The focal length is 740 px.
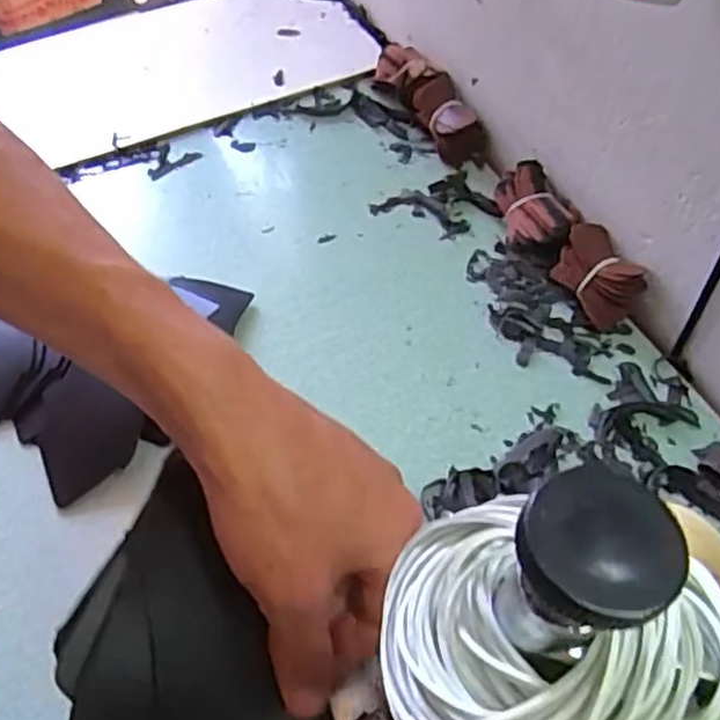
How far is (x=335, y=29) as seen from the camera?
86.6 cm

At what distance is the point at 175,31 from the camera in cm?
85.7

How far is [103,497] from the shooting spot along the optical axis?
1.658ft

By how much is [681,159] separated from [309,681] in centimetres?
43.0

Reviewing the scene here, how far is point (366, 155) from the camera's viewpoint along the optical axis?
74.0 cm

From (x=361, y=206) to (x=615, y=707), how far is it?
0.60 m

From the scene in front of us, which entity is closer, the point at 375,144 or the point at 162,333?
the point at 162,333

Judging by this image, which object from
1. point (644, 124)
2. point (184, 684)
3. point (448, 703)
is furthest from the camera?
point (644, 124)

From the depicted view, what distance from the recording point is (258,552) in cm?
25.2

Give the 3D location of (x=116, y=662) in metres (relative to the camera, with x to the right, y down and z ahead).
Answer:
(-0.089, 0.110, 0.261)

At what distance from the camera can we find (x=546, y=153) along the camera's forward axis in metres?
0.66

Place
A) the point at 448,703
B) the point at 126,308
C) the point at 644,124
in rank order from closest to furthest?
the point at 448,703 → the point at 126,308 → the point at 644,124

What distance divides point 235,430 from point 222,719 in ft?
0.38

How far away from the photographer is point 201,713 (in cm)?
27.2

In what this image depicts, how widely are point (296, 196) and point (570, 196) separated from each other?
0.800ft

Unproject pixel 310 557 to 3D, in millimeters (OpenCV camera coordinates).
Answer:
(-18, 67, 252)

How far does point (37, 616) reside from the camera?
459 millimetres

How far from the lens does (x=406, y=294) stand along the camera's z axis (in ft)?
2.05

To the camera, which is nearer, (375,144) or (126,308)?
(126,308)

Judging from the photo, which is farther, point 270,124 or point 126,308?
point 270,124

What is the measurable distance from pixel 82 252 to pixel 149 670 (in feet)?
0.51

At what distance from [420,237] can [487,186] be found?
0.10 metres

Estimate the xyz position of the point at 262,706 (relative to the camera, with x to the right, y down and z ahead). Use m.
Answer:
(-0.038, 0.132, 0.278)
